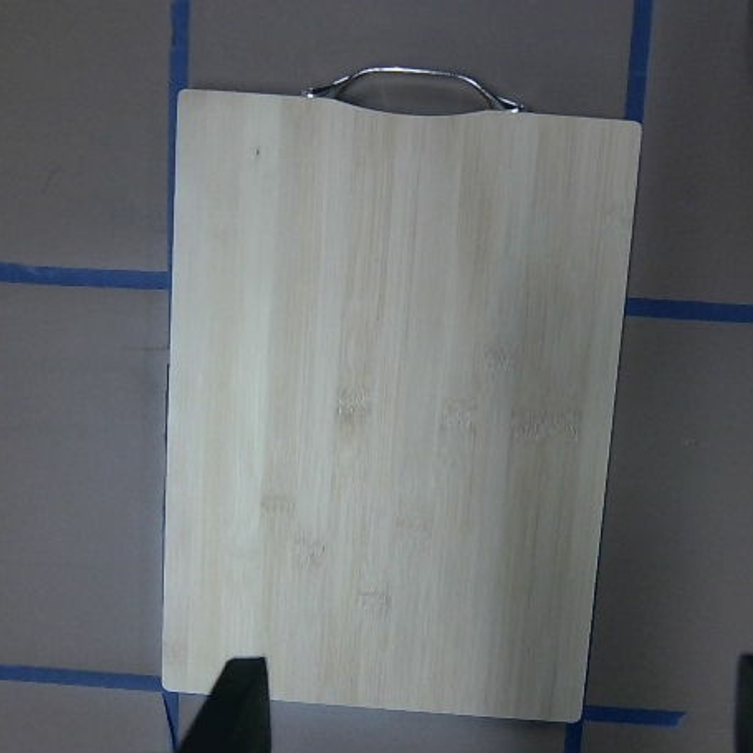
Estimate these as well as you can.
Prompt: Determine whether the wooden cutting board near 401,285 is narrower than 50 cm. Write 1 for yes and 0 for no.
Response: 1

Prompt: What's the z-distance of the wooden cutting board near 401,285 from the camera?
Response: Approximately 41.0 cm.

